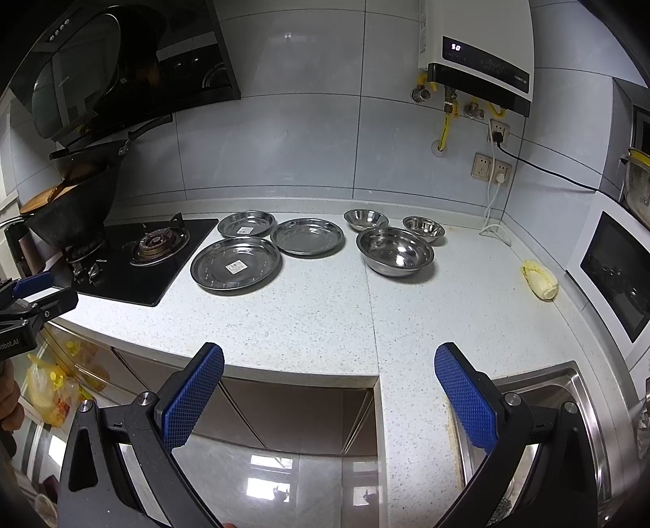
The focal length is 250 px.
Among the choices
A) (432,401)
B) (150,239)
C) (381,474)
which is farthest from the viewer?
(150,239)

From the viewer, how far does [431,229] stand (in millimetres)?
629

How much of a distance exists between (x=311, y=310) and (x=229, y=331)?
141 millimetres

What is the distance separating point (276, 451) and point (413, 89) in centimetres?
127.2

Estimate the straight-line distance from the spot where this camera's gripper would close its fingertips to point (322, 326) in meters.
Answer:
0.265

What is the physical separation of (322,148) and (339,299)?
415mm

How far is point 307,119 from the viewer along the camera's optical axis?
1.822 ft

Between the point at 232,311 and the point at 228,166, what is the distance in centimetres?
46.3

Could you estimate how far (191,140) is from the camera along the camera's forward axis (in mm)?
585

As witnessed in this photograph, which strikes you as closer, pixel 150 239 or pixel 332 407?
pixel 332 407

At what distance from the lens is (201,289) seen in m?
0.448

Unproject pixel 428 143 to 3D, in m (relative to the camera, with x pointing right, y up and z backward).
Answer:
(0.275, 0.353, -0.564)

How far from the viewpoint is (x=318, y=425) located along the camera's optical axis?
0.495 meters

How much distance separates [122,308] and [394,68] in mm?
836

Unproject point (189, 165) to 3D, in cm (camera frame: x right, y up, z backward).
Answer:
(-42.3, 33.7, -63.6)

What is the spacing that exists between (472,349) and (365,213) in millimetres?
446

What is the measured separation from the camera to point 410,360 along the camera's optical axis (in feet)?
1.113

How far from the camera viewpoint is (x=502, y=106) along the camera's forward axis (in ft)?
1.202

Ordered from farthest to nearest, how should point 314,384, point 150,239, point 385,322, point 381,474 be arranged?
point 150,239
point 385,322
point 314,384
point 381,474

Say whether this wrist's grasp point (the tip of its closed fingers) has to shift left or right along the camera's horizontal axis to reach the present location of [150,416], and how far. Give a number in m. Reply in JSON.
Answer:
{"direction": "left", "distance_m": 0.058}

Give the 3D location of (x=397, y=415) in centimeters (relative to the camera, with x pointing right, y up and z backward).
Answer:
(9.1, -17.9, -27.2)

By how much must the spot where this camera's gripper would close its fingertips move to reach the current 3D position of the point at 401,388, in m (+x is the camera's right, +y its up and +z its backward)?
(0.100, -0.119, -0.174)

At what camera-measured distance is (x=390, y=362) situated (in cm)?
33.8

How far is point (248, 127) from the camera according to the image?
0.570 meters

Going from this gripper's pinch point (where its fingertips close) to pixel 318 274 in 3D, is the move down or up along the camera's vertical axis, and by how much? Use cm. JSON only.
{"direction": "up", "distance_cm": 3.6}

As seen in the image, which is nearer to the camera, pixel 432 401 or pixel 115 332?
pixel 432 401

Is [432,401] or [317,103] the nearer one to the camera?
[432,401]
